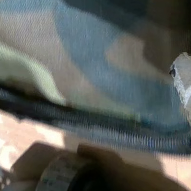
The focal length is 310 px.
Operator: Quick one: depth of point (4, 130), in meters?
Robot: 0.650 meters
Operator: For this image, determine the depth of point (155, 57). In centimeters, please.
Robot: 17.9 centimeters
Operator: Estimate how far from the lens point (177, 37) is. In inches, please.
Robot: 6.6 inches
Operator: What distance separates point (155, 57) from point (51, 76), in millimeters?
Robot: 82 millimeters
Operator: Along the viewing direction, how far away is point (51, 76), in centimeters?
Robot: 22.8 centimeters
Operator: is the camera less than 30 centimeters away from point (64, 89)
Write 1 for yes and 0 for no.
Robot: 1
